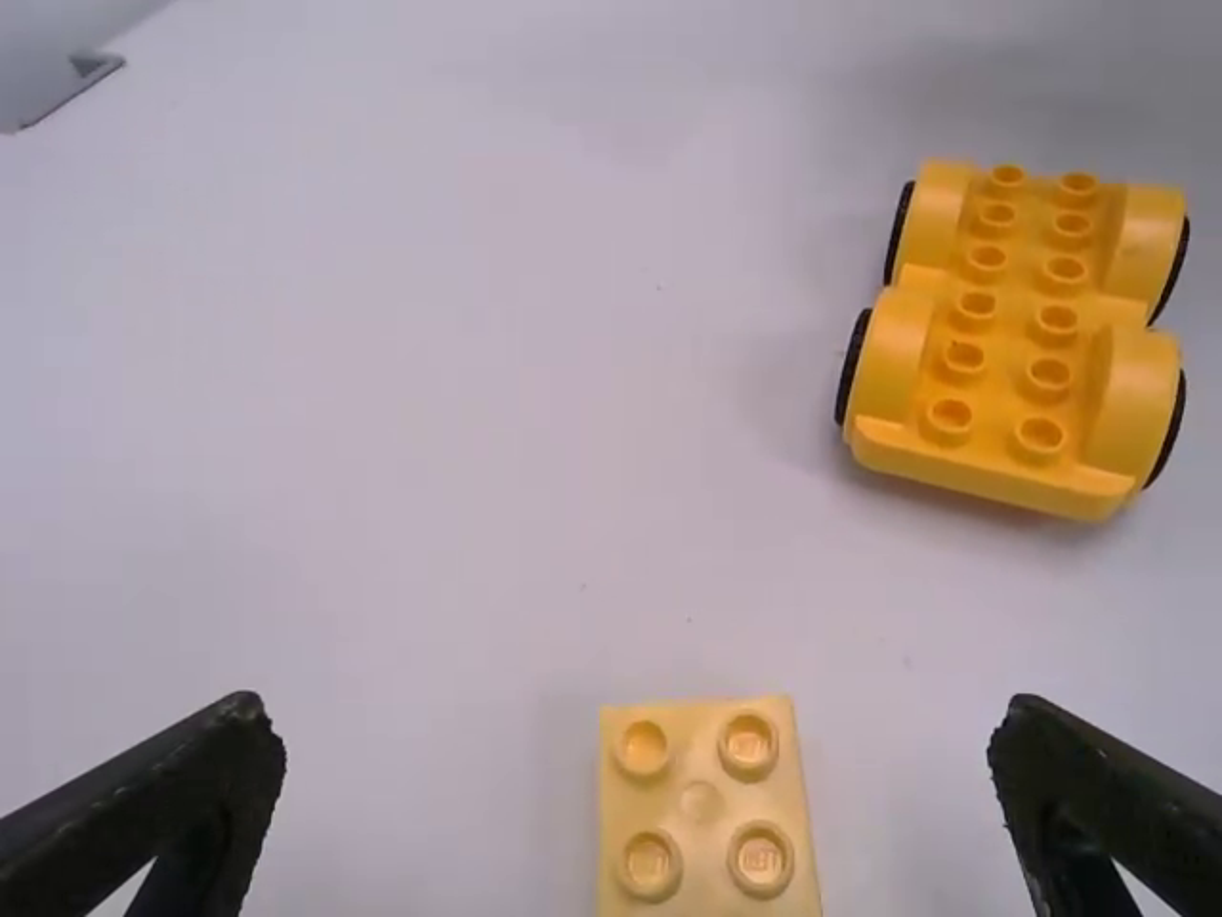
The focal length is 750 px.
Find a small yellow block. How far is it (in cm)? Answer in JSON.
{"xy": [701, 793], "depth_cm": 10.2}
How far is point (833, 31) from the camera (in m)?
0.28
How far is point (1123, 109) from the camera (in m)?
0.23
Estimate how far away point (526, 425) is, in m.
0.19
